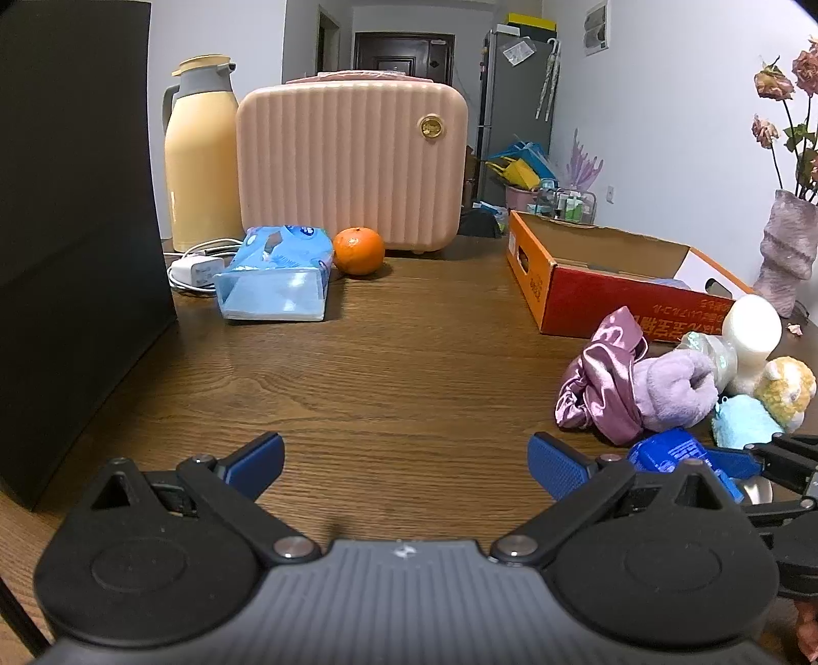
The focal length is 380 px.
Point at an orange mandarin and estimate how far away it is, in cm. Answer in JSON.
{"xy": [359, 251], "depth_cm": 41.6}
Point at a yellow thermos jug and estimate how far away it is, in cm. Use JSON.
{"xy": [202, 159], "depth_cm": 43.3}
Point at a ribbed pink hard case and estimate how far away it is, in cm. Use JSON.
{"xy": [353, 164], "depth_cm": 43.1}
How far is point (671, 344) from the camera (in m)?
0.34
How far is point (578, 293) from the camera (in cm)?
32.0
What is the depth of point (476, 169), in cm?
299.6
